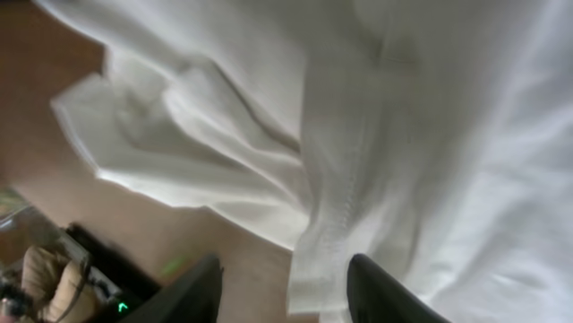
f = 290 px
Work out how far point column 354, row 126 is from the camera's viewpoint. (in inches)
around 4.4 in
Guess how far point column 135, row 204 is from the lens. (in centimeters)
around 31.0 cm
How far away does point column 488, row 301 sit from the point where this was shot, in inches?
around 4.7 in
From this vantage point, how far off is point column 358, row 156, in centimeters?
around 11.4 cm
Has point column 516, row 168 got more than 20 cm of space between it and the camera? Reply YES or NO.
NO
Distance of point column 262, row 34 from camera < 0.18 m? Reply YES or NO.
YES
